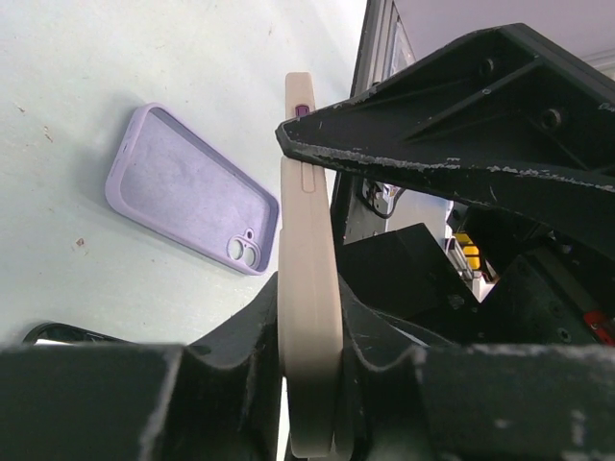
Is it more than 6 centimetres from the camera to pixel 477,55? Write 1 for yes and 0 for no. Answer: 1
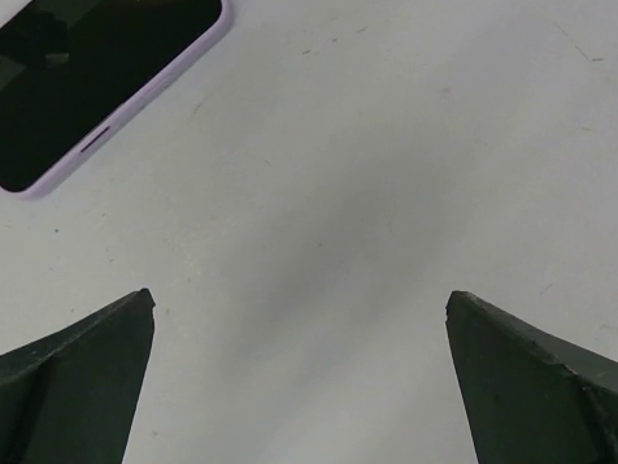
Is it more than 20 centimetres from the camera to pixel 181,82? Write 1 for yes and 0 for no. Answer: 1
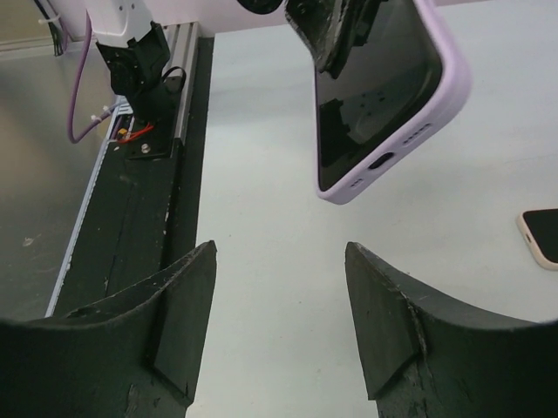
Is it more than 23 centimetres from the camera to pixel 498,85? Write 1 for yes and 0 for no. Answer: 1
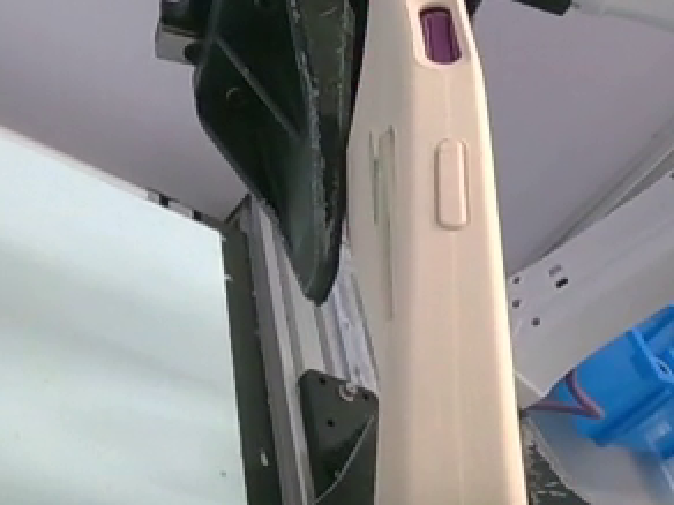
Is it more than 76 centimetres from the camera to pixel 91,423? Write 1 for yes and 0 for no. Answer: 0
